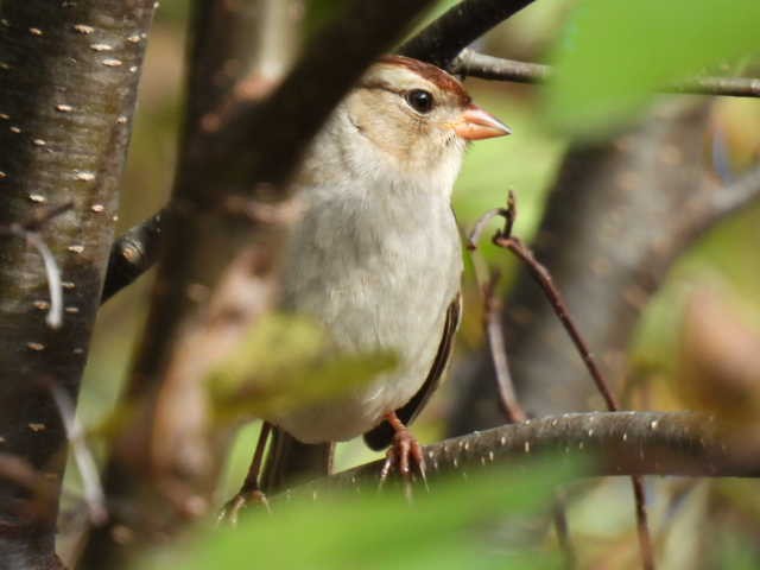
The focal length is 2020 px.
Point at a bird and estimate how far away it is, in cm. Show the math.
Location: (379, 259)
Opposite edges: (325, 469), (415, 59)
Apparent size = sqrt((415 - 325)**2 + (469 - 59)**2) = 420 px
Real size ~ 10.8 cm
Distance = focal length * real size / apparent size = 2020 * 10.8 / 420 = 51.9 cm
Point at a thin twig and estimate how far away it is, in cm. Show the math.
Location: (502, 365)
Opposite edges: (477, 222), (567, 568)
Apparent size = sqrt((567 - 477)**2 + (568 - 222)**2) = 358 px
Real size ~ 9.0 cm
Distance = focal length * real size / apparent size = 2020 * 9.0 / 358 = 50.8 cm
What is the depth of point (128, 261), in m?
0.439
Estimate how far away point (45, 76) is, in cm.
39.0
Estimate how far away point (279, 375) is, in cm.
27.9
